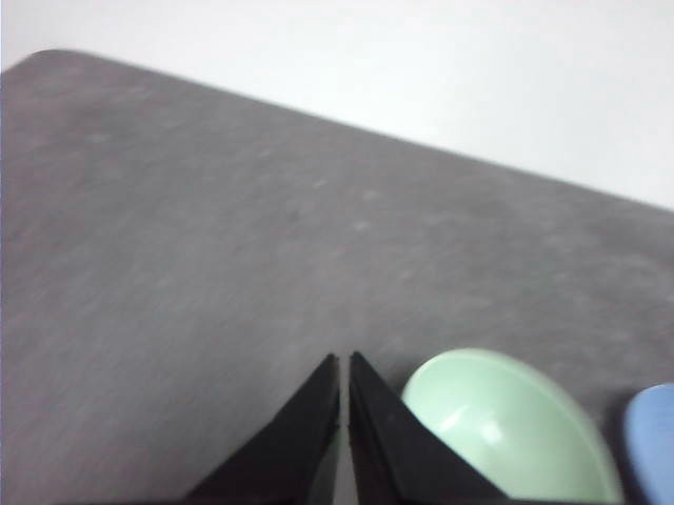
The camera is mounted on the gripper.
### Which is the more faraway one, the spot at (x=629, y=389) or the spot at (x=546, y=466)? Return JSON.
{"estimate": "spot at (x=629, y=389)"}

### Next: the green bowl near (x=506, y=431) or the spot at (x=554, y=218), which is closer to the camera? Return JSON.
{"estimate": "green bowl near (x=506, y=431)"}

### What's the z-distance of the spot at (x=41, y=94) from the camera, in centimeters? Return JSON.
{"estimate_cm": 54.1}

### How far does the camera sit from the spot at (x=147, y=71), in centimeters? Return JSON.
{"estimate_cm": 67.1}

### How far is the spot at (x=589, y=471) to the green bowl near (x=506, y=431), in centimeters? Return JSON.
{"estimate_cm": 6.0}

### please estimate depth for the spot at (x=363, y=220)
[centimeters] Return JSON.
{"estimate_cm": 53.8}

### Distance of the spot at (x=589, y=471) from camera < 70 centimetres? Return JSON.
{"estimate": true}

